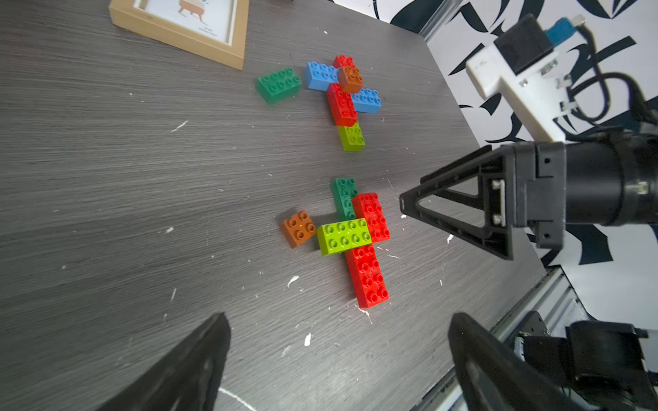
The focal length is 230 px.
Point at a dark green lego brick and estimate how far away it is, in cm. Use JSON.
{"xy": [277, 86], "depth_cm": 33.9}
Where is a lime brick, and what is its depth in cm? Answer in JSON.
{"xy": [341, 236], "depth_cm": 27.5}
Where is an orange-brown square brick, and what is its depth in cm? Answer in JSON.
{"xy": [298, 228], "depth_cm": 27.2}
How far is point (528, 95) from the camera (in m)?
0.167
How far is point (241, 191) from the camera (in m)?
0.275
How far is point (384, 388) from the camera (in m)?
0.268
